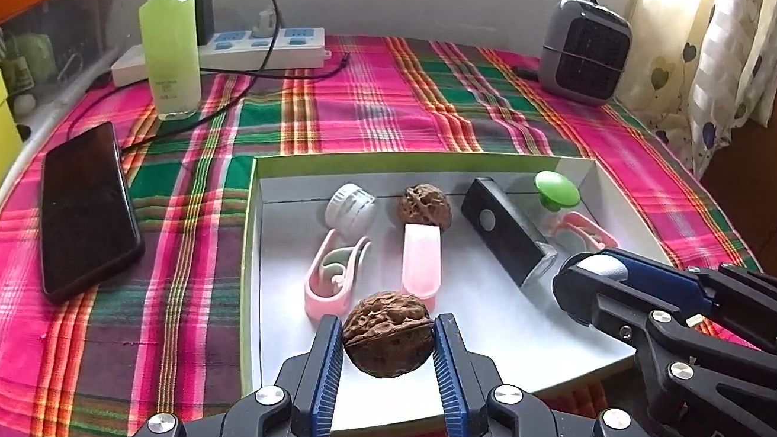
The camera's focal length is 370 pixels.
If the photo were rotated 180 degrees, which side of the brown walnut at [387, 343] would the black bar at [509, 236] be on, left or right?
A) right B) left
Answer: B) left
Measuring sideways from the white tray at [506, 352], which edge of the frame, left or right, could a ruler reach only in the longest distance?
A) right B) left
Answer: B) left
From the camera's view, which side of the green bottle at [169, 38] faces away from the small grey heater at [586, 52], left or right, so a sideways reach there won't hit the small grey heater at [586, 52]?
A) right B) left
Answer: B) left
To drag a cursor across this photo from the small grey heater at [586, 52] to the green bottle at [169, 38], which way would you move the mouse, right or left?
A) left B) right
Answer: A) left
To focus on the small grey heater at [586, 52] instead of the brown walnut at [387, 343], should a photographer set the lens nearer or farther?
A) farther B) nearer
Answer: A) farther
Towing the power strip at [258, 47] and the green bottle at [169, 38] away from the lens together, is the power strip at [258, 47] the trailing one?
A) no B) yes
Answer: A) no
